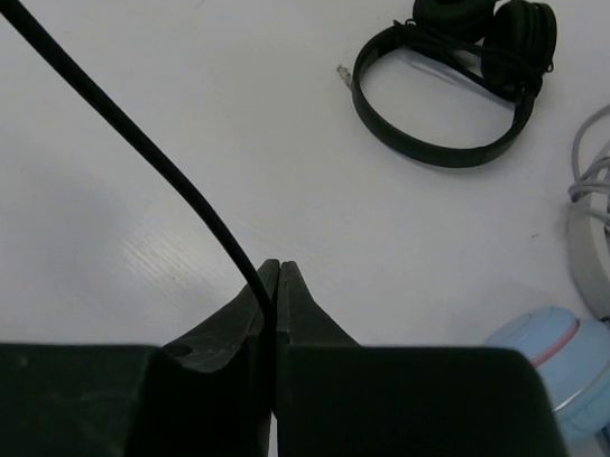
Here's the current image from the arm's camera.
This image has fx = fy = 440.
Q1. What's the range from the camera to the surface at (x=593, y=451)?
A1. 0.271m

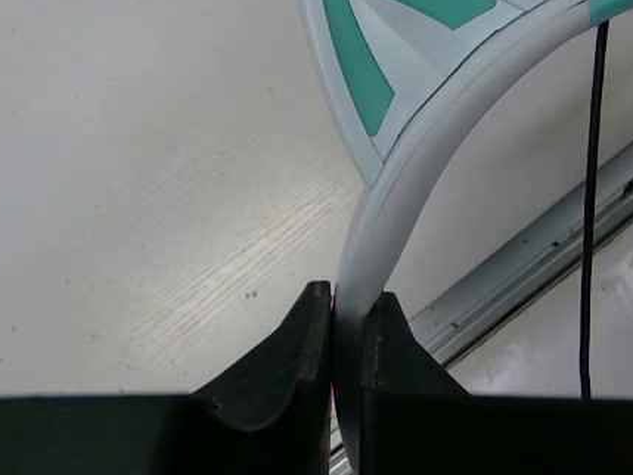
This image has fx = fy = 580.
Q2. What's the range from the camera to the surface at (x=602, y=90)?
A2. 0.381m

